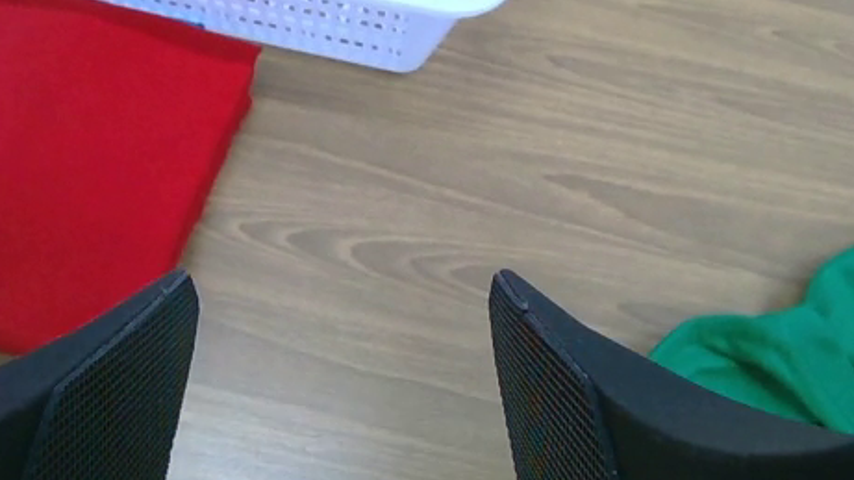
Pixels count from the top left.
Prompt: What's the sideways direction that gets the gripper in line with the green cloth at pixel (812, 360)?
Response: Right

Prompt: Does moving the gripper forward 9 inches result in the fingertips passing the green cloth at pixel (812, 360)? Return a boolean.
Response: True

